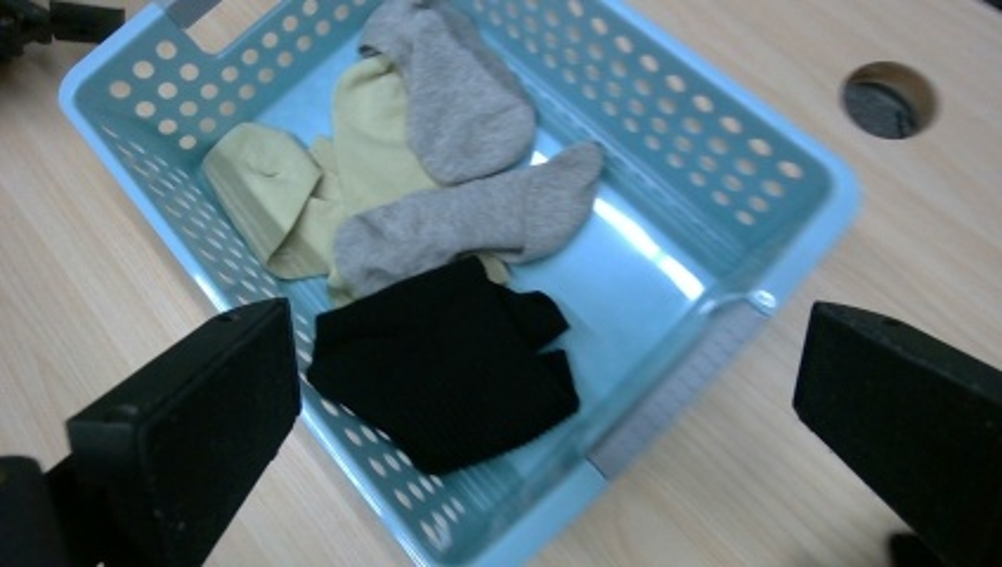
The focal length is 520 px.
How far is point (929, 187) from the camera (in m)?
0.269
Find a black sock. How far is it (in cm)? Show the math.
Position in the image: (443, 362)
Endpoints: (348, 409), (565, 322)
Size in the image = sqrt((565 - 348)^2 + (409 - 322)^2) = 234 px
Actual size ≈ 10.6 cm
Distance from the camera = focal length * actual size / size in the image = 520 * 10.6 / 234 = 23.6 cm
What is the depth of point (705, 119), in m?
0.224
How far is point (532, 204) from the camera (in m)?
0.272
